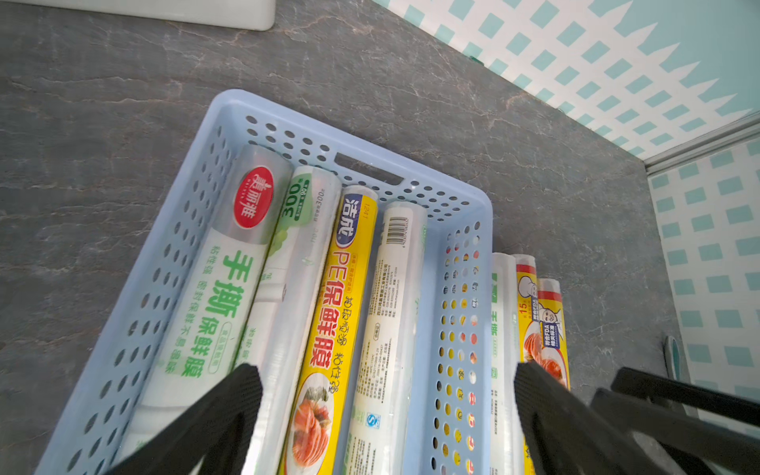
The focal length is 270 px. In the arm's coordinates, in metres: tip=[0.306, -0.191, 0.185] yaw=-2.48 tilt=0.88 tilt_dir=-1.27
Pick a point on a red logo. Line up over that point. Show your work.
Red logo: pixel (257, 187)
Where the gripper would land: (317, 352)
Error right in the image ≈ -0.061 m
Error up in the image ≈ 0.120 m
Image right, in the arm's axes = (cos(yaw), sin(yaw)) = (cos(-2.48), sin(-2.48)) = (-0.789, -0.614)
Image up, in the arm's axes = (-sin(yaw), cos(yaw)) = (0.614, -0.789)
Move = error right · image right + error up · image up = -0.061 · (-0.789, -0.614) + 0.120 · (0.614, -0.789) = (0.122, -0.057) m
New position = tip + move = (0.306, -0.191) + (0.122, -0.057) = (0.428, -0.248) m
Length of the move = √(0.122² + (-0.057)²) = 0.135 m
Lined up to begin with (within 0.02 m)? 0.135 ≥ 0.02, so no
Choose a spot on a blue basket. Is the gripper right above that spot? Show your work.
Blue basket: pixel (449, 414)
Where the gripper would land: (317, 352)
Error right in the image ≈ 0.119 m
Error up in the image ≈ -0.051 m
Image right, in the arm's axes = (cos(yaw), sin(yaw)) = (cos(-2.48), sin(-2.48)) = (-0.789, -0.614)
Image up, in the arm's axes = (-sin(yaw), cos(yaw)) = (0.614, -0.789)
Move = error right · image right + error up · image up = 0.119 · (-0.789, -0.614) + (-0.051) · (0.614, -0.789) = (-0.125, -0.033) m
New position = tip + move = (0.306, -0.191) + (-0.125, -0.033) = (0.181, -0.224) m
Length of the move = √((-0.125)² + (-0.033)²) = 0.129 m
Lined up (within 0.02 m)? 0.129 ≥ 0.02, so no
